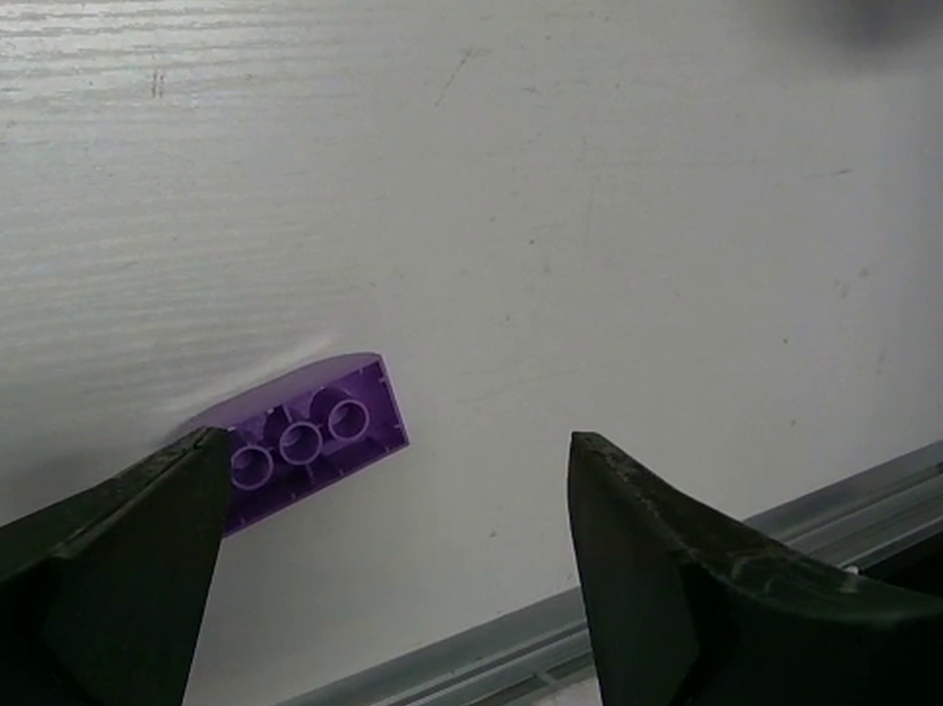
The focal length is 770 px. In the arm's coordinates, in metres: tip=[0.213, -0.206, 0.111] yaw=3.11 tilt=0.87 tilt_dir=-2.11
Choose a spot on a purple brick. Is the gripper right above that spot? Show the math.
Purple brick: pixel (317, 423)
Where the gripper would land: (246, 373)
Error right in the image ≈ 0.014 m
Error up in the image ≈ -0.014 m
Image right, in the arm's axes = (cos(yaw), sin(yaw)) = (cos(3.11), sin(3.11)) = (-1.000, 0.032)
Image up, in the arm's axes = (-sin(yaw), cos(yaw)) = (-0.032, -1.000)
Move = error right × image right + error up × image up = 0.014 × (-1.000, 0.032) + (-0.014) × (-0.032, -1.000) = (-0.014, 0.014) m
Target = tip + move = (0.213, -0.206) + (-0.014, 0.014) = (0.199, -0.192) m
Length of the move = √((-0.014)² + 0.014²) = 0.01980 m
Lined up (within 0.02 m)? 0.01980 < 0.02, so yes
